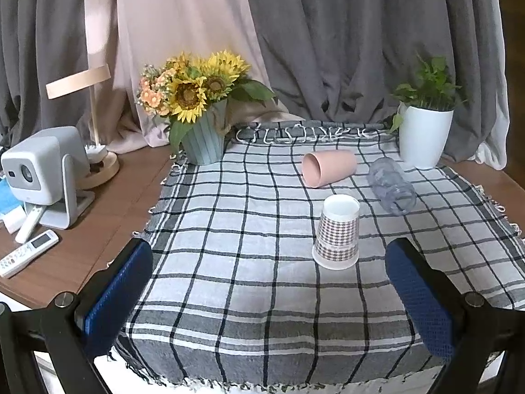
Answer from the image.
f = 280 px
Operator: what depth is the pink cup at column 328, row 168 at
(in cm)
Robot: Depth: 55.6 centimeters.
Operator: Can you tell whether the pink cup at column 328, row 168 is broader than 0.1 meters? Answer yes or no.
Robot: No
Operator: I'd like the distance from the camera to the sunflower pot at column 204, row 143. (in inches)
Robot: The sunflower pot at column 204, row 143 sits about 26.4 inches away.
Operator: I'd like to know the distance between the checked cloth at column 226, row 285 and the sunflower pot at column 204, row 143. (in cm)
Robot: Best guess: 38.9 centimeters.
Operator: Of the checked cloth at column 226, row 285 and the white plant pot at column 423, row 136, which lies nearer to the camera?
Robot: Going with the checked cloth.
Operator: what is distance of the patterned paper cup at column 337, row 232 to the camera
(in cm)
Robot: That's 36.1 centimeters.
